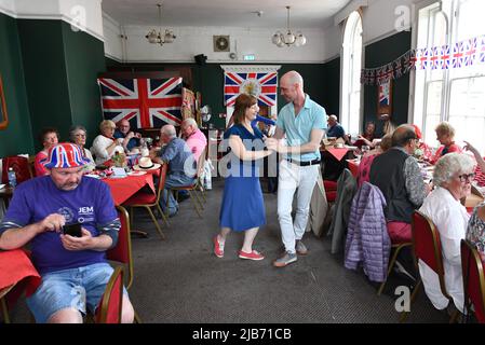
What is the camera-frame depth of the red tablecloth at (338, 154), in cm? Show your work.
Edge pixels: (326, 150), (348, 150)
Actual span parallel to the image plane ≈ 34.6 cm
Apparent span = 348 - 326 = 22 px
Focal length ≈ 350 px
Depth = focal length × actual span / apparent span = 350 × 34.6 / 22 = 550.5 cm
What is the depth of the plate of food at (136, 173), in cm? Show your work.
Edge pixels: (127, 173), (146, 173)
Actual span parallel to the image plane ≈ 18.8 cm
Apparent span = 146 - 127 = 19 px
Depth = focal length × actual span / apparent span = 350 × 18.8 / 19 = 346.3 cm
